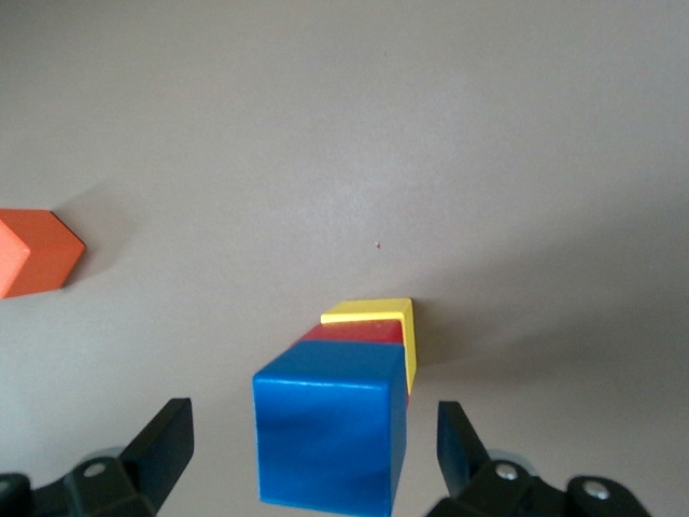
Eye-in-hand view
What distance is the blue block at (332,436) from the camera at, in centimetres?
14.8 centimetres
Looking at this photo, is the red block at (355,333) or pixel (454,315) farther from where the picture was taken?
pixel (454,315)
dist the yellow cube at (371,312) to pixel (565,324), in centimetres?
12.2 centimetres
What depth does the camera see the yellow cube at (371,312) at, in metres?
0.249 metres
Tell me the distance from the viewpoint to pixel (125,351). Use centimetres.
34.7 centimetres
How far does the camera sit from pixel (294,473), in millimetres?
154 millimetres
